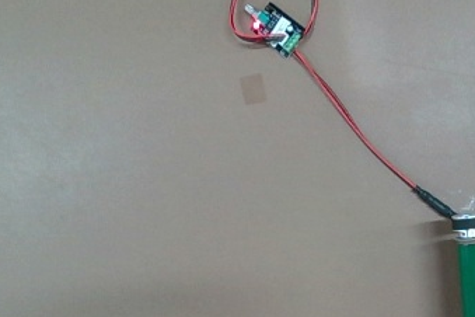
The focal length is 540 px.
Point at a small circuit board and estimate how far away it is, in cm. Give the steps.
Position in the image: (271, 21)
Edge pixels: (247, 6), (296, 44)
Apparent span = √((296 - 247)² + (44 - 6)²) = 62 px
Actual span ≈ 6.4 cm
Depth = focal length × actual span / apparent span = 540 × 6.4 / 62 = 55.7 cm
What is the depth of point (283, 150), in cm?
57.9
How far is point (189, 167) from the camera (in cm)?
58.5
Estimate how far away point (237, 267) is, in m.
0.593
